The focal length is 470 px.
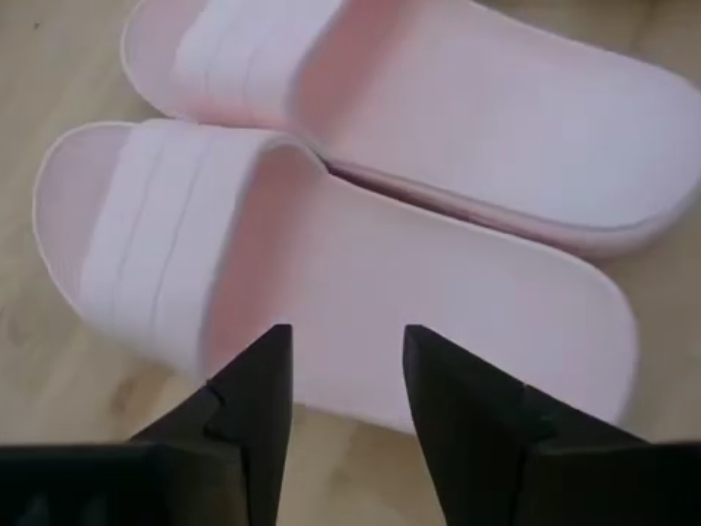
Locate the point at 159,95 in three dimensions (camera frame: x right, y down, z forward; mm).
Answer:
(-101, -89, 243)

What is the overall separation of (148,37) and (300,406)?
216 mm

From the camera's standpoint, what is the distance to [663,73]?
0.202 meters

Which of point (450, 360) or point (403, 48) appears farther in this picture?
point (403, 48)

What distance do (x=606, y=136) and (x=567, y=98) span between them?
23 mm

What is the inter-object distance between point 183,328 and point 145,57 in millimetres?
173

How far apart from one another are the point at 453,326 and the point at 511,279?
2.8 centimetres

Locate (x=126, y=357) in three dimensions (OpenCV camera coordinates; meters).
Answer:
(-0.104, 0.044, 0.211)

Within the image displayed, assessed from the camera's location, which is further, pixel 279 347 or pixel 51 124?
pixel 51 124

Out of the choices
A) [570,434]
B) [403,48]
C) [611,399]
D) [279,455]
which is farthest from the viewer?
[403,48]

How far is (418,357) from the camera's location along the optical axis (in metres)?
0.095

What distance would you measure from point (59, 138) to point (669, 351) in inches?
11.92

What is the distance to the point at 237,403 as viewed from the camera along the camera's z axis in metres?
0.066

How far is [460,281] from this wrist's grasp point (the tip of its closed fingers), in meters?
0.083

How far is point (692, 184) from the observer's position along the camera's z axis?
0.619ft

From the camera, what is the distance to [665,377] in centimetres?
18.0

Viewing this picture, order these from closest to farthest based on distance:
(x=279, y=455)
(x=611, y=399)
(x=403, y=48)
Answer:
(x=279, y=455) < (x=611, y=399) < (x=403, y=48)

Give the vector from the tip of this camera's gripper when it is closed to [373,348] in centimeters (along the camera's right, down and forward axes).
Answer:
(0.8, 1.2, 6.8)

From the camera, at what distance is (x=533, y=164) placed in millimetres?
200

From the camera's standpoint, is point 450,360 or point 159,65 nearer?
point 450,360

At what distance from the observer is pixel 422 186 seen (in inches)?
7.91

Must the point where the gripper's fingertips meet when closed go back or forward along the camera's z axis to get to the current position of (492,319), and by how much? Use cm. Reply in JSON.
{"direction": "forward", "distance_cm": 6.7}

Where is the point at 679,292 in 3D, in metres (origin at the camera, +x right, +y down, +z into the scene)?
(0.122, 0.011, 0.186)

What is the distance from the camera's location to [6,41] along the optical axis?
274mm

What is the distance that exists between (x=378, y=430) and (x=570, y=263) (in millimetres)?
95

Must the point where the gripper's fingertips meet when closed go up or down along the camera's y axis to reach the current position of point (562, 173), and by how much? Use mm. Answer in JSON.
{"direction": "up", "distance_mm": 56}

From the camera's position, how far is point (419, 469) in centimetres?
18.3
